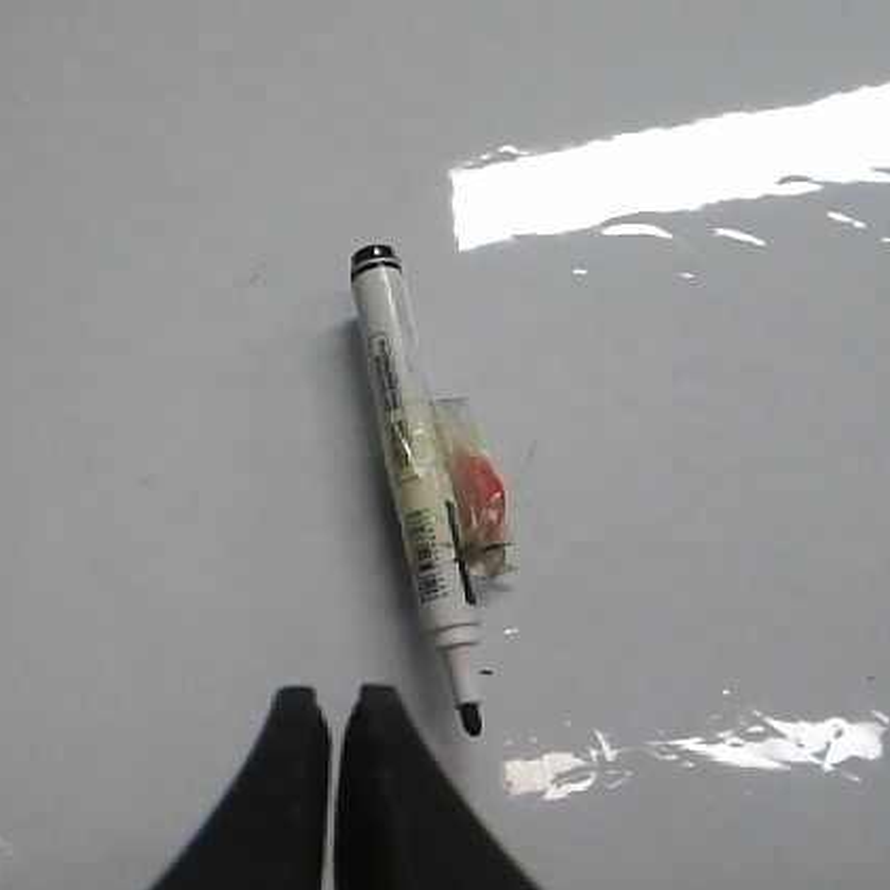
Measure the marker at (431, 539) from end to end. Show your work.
Physical span ≈ 13.4 cm
Opposite edges: (368, 246), (474, 733)
Span in pixels = √((474 - 368)² + (733 - 246)²) = 498 px
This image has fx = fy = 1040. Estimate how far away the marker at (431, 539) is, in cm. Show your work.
Depth = focal length × physical span / span in pixels = 1040 × 13.4 / 498 = 28.0 cm
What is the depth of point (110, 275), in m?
0.328
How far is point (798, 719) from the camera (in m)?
0.271
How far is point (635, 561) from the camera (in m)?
0.286
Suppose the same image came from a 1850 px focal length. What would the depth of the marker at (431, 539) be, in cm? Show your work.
Depth = focal length × physical span / span in pixels = 1850 × 13.4 / 498 = 49.8 cm
